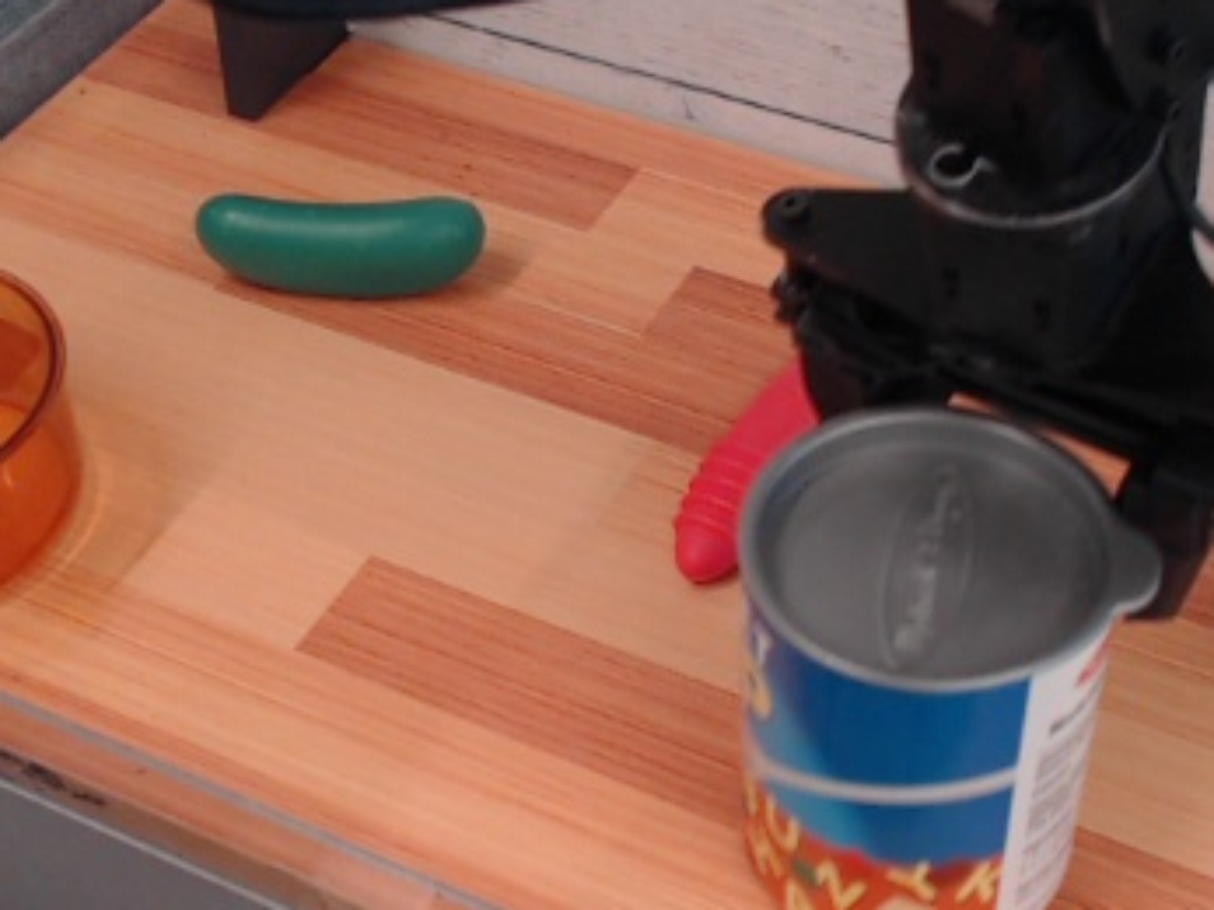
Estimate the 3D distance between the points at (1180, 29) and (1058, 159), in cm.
2.5
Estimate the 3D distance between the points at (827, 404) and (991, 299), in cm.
5.7
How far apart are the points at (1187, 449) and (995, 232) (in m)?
0.063
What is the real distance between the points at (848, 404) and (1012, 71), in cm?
10.5
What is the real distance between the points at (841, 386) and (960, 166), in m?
0.076
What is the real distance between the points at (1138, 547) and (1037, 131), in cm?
9.9
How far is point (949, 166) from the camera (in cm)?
31.5
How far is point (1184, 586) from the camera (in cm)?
37.4
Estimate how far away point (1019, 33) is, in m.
0.286
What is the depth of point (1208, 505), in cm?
34.8
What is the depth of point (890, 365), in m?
0.390
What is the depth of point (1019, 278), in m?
0.333
